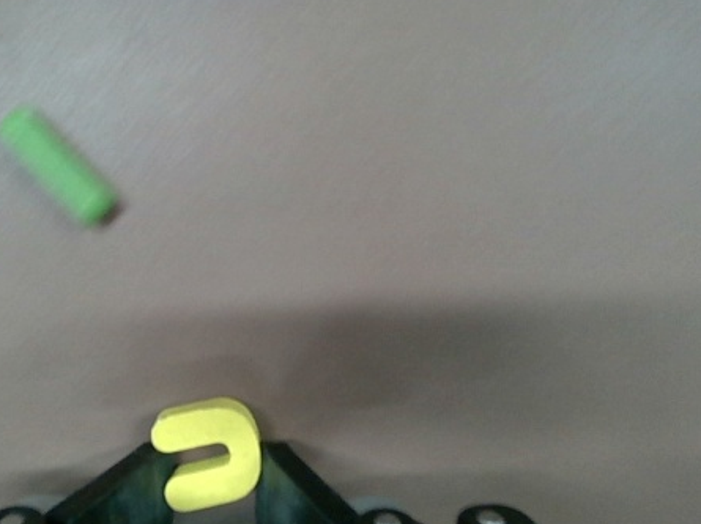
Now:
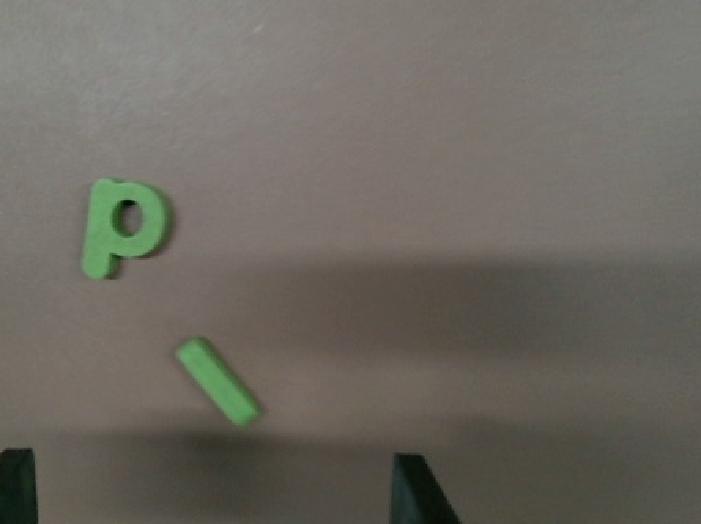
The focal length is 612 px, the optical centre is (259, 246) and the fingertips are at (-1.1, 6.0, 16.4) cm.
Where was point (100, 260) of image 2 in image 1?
out of view
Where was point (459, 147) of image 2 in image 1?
out of view
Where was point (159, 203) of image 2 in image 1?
out of view
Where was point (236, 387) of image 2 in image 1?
[78, 167]
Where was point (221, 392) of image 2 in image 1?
[56, 173]
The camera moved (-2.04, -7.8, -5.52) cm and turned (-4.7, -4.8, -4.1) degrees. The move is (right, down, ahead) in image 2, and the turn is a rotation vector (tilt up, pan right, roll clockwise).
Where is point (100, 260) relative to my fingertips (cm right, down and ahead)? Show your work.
Same point in image 1: out of view, so can't triangulate
Depth by eye ≈ 19.5 cm
Right of the camera = (x - centre x) × depth / focal length = (100 - 259) × 19.5 / 612 = -5.1 cm
Down from the camera = (y - centre y) × depth / focal length = (260 - 246) × 19.5 / 612 = 0.4 cm
From the fingertips = (right, down, depth) - fingertips = (-5.1, 0.4, 19.5) - (-1.1, 6.0, 16.4) = (-4.0, -5.6, 3.1) cm
Between the fingers? no
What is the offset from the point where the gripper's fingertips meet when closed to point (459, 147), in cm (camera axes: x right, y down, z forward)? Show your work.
Same point in image 1: out of view, so can't triangulate
Depth by eye ≈ 18.9 cm
Right of the camera = (x - centre x) × depth / focal length = (459 - 259) × 18.9 / 612 = 6.2 cm
Down from the camera = (y - centre y) × depth / focal length = (147 - 246) × 18.9 / 612 = -3.1 cm
From the fingertips = (right, down, depth) - fingertips = (6.2, -3.1, 18.9) - (-1.1, 6.0, 16.4) = (7.3, -9.1, 2.5) cm
Between the fingers? no
